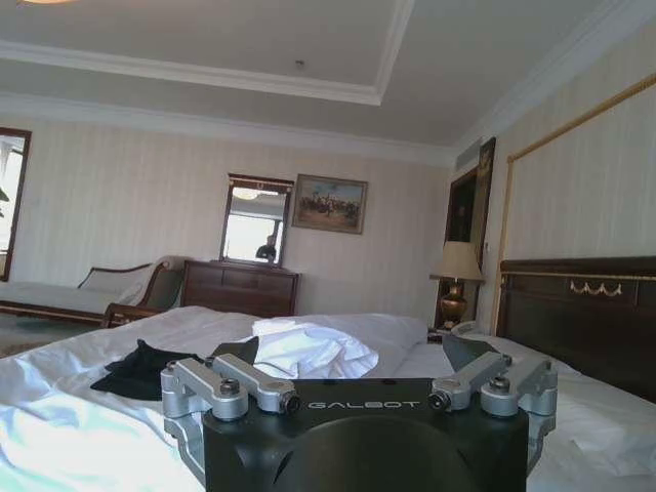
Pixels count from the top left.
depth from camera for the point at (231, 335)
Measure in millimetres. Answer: 1846 mm from the camera.
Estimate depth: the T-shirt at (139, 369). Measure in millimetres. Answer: It's roughly 1122 mm from the lens.
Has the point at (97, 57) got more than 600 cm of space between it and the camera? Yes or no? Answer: no
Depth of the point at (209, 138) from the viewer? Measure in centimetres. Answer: Estimated at 446.1 cm.
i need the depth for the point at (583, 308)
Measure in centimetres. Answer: 187.2 cm.
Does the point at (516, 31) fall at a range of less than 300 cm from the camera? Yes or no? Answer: yes
